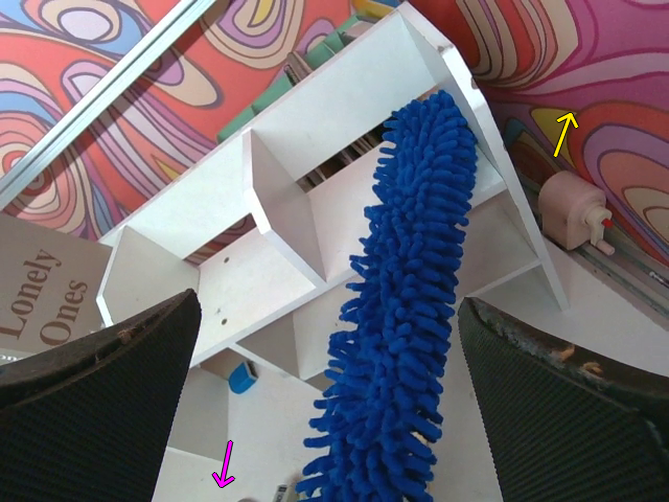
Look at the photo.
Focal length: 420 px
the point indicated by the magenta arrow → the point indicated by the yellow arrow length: 27.8 inches.
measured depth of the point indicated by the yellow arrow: 17.3 inches.
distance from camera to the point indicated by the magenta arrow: 25.7 inches.
